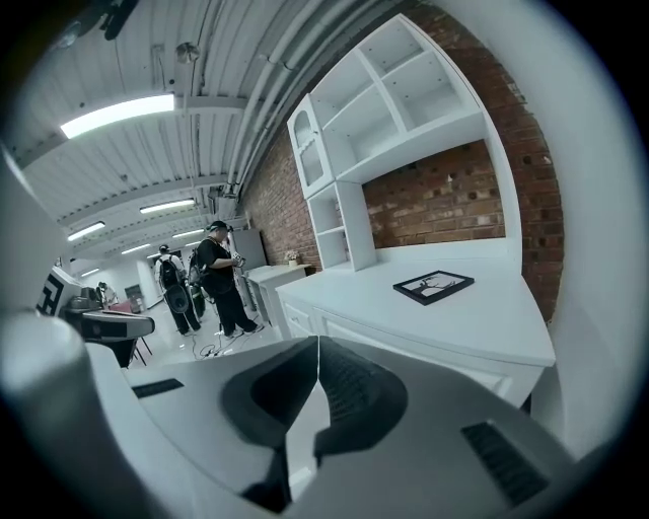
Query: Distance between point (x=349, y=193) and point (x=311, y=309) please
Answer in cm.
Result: It's about 65.1 centimetres.
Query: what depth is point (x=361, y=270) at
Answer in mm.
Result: It's 822 millimetres away.
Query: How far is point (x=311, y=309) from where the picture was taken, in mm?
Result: It's 563 millimetres away.
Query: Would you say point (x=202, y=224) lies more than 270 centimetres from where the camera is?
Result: yes
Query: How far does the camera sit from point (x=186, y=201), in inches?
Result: Approximately 97.5 inches.
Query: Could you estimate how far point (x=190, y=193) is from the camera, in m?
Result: Estimated at 2.696 metres.
